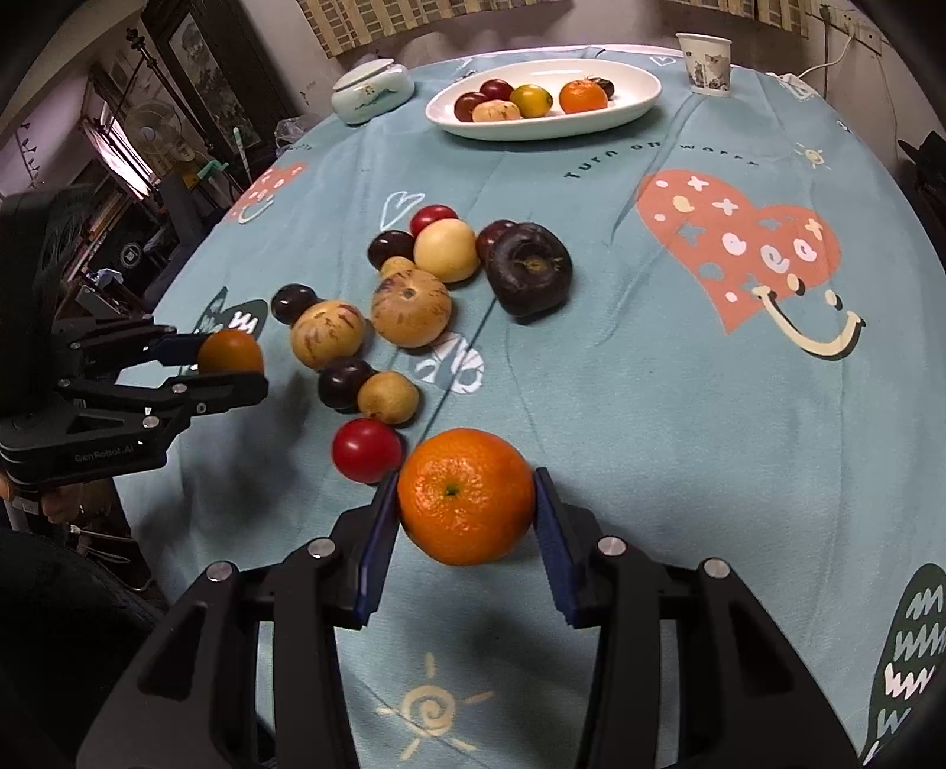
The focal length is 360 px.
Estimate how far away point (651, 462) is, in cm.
13.4
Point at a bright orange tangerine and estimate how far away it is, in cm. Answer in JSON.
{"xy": [466, 496], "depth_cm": 9.5}
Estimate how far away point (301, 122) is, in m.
0.910
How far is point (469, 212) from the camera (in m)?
0.237
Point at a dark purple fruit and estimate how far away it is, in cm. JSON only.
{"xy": [528, 270], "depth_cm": 17.2}
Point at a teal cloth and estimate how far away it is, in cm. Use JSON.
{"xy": [651, 414], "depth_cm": 14.2}
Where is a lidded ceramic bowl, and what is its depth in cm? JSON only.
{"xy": [371, 92], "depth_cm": 39.1}
